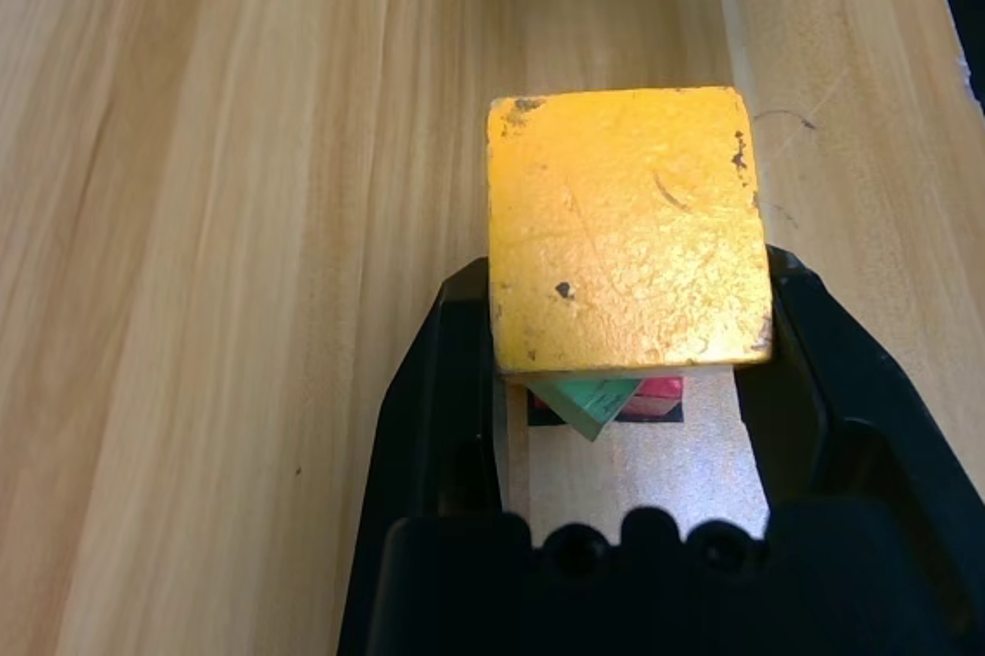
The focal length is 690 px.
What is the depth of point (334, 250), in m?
0.234
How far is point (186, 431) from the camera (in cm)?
21.4
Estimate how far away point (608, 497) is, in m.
0.204
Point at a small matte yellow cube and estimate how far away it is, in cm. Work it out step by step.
Pixel: (630, 253)
Opposite edges: (622, 90), (634, 374)
Apparent size = sqrt((634 - 622)^2 + (374 - 90)^2) = 284 px
True size ≈ 4.6 cm
Distance = focal length * true size / apparent size = 690 * 4.6 / 284 = 11.2 cm
